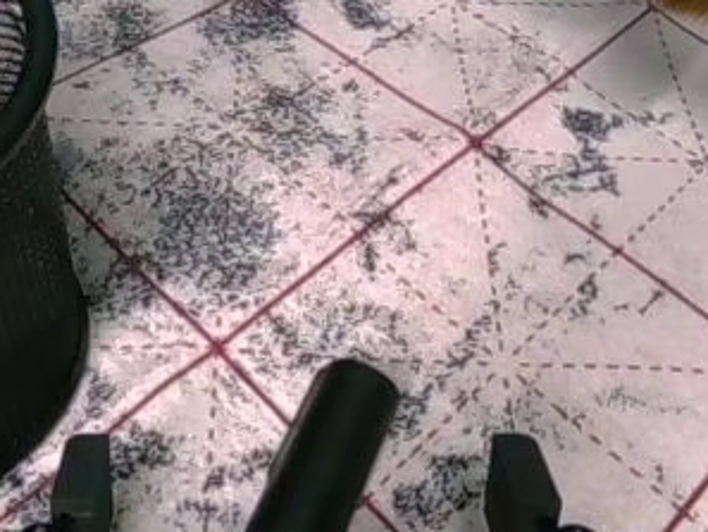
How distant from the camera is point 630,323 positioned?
0.822 ft

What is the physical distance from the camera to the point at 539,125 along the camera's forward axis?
289 millimetres

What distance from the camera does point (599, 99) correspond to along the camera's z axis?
0.298m

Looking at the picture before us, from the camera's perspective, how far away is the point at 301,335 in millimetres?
236

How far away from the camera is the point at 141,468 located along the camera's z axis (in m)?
0.211

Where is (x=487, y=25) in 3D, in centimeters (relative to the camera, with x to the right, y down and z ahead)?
(4.4, -8.1, 31.3)

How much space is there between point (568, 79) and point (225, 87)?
10.9 centimetres

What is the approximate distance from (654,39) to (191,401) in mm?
201

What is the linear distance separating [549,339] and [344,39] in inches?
4.70

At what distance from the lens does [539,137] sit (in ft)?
0.936

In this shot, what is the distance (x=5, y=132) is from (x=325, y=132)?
0.144 m

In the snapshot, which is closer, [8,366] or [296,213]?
[8,366]

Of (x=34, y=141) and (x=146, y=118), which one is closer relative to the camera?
(x=34, y=141)

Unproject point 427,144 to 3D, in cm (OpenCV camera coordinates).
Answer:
(2.1, -3.6, 27.8)

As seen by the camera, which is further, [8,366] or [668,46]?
[668,46]

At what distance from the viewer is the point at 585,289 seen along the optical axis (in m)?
0.255

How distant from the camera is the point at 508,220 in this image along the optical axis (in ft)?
0.869

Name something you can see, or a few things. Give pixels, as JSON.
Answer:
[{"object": "water-based marker", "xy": [301, 499]}]
